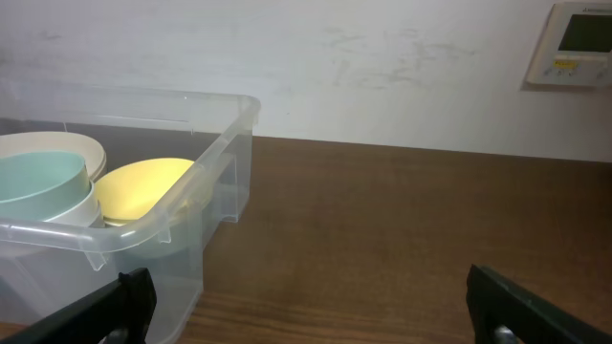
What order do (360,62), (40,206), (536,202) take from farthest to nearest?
1. (360,62)
2. (536,202)
3. (40,206)

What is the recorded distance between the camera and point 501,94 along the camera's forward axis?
538mm

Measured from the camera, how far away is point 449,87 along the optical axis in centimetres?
54.3

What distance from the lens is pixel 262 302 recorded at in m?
0.287

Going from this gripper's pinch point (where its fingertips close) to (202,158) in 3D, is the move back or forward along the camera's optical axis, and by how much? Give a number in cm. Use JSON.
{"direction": "forward", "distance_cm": 14.4}

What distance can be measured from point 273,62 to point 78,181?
404 millimetres

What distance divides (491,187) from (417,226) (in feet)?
0.589

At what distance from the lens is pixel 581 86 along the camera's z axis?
51.7 centimetres

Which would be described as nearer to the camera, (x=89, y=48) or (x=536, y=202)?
(x=536, y=202)

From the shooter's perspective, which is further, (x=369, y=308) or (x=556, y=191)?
(x=556, y=191)

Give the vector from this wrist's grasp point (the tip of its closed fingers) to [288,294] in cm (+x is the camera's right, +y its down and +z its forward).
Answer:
(-1.4, 8.4, 20.1)

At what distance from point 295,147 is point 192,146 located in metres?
0.206

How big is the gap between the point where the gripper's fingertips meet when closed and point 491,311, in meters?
0.051

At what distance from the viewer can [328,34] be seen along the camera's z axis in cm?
52.6

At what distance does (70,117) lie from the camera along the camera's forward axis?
17.15 inches

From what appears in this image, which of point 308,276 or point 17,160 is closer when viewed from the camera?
point 17,160

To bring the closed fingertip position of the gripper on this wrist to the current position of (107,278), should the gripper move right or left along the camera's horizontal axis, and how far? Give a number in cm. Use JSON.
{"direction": "left", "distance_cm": 12.1}

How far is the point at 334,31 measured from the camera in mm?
522

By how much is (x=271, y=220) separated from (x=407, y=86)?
34.8 cm

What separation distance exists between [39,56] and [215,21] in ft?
1.224

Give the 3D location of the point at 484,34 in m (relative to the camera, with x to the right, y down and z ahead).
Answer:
(0.293, -0.220, 0.498)

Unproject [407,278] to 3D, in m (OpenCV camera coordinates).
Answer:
(0.108, 0.111, 0.319)

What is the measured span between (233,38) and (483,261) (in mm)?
508

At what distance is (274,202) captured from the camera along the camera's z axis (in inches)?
16.75

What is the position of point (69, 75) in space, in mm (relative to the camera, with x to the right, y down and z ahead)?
(-467, -192, 614)

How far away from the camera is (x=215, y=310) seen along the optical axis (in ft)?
0.912

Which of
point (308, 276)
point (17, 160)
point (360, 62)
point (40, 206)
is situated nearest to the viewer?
point (40, 206)
